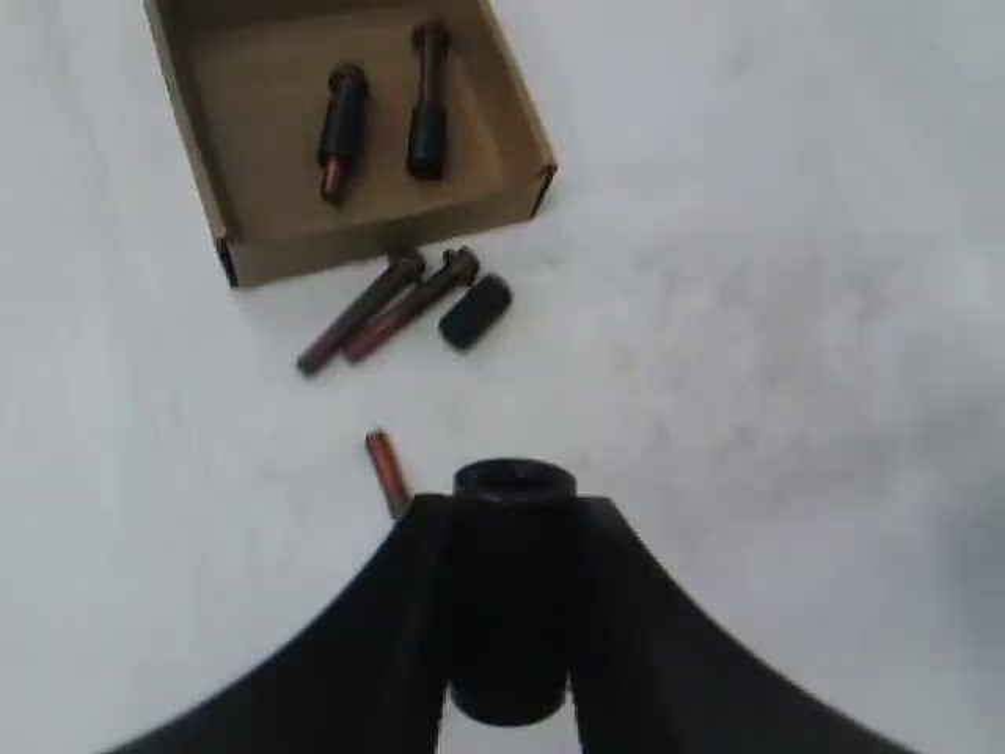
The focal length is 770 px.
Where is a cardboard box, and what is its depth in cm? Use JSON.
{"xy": [393, 231], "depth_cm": 35.0}
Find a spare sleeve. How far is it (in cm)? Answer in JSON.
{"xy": [475, 311], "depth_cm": 34.9}
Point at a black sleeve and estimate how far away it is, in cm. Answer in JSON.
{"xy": [511, 627], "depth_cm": 10.6}
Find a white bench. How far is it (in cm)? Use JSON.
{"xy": [754, 314], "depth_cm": 39.0}
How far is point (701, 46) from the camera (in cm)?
45.6
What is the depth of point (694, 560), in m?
0.33
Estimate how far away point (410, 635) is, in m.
0.08
